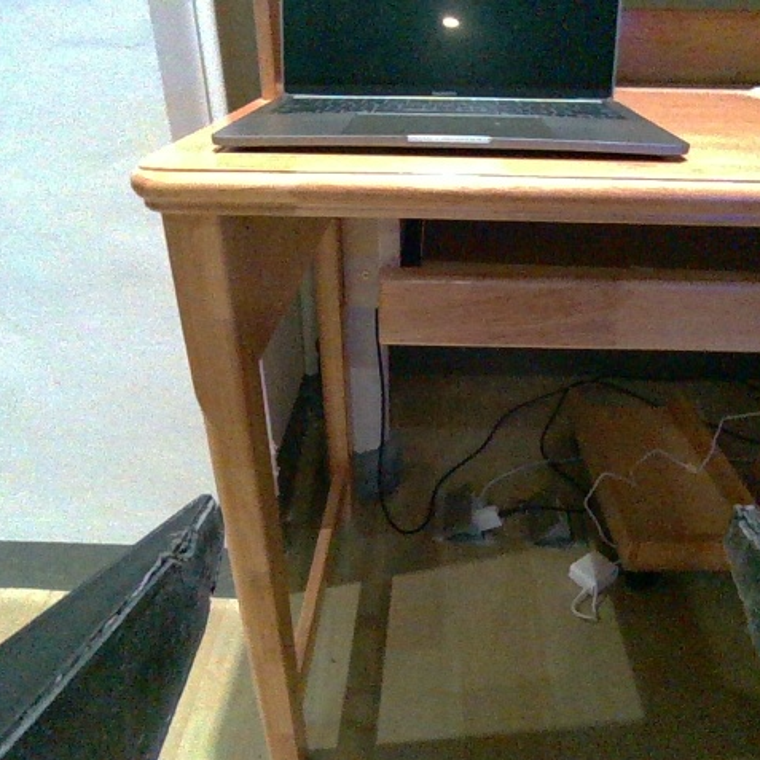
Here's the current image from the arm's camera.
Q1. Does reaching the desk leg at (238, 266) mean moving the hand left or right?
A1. left

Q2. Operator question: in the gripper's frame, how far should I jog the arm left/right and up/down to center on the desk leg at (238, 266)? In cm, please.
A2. left 13; down 7

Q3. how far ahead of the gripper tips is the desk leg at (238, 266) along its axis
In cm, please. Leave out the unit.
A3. 33

